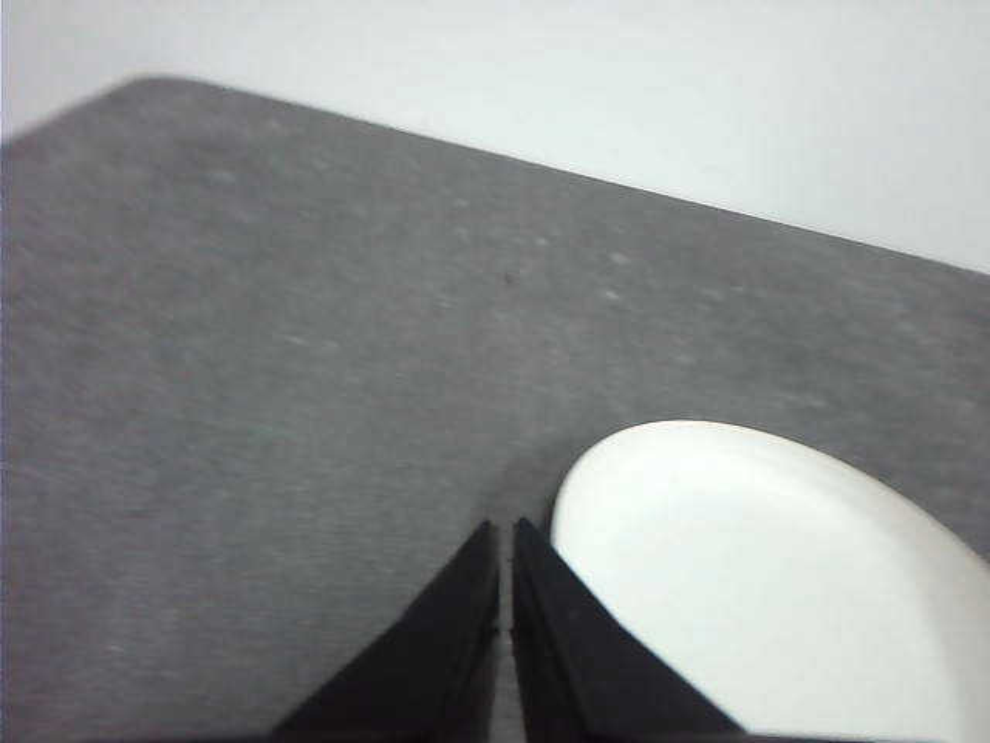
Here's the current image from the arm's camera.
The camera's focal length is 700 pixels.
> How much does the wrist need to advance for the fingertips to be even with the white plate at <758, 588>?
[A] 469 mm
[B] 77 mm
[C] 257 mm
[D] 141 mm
D
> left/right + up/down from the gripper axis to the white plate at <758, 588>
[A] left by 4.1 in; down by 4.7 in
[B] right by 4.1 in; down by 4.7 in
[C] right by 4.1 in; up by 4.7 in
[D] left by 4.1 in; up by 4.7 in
B
